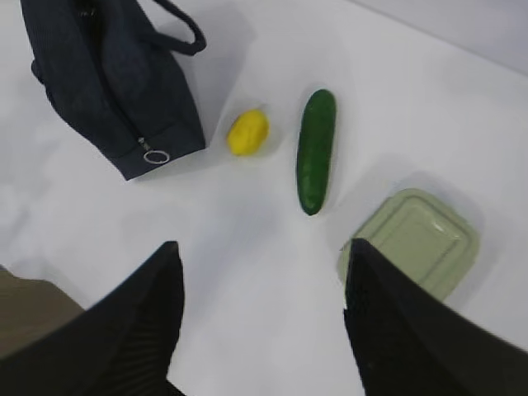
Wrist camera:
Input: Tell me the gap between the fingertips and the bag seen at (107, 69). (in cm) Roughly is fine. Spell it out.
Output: Thirty-six centimetres.
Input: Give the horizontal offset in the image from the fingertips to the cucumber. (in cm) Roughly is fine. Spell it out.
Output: Seven centimetres to the right.
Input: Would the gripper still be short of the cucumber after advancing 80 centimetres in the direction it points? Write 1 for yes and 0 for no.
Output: 0
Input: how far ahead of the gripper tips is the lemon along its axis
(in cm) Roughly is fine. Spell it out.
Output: Forty centimetres.
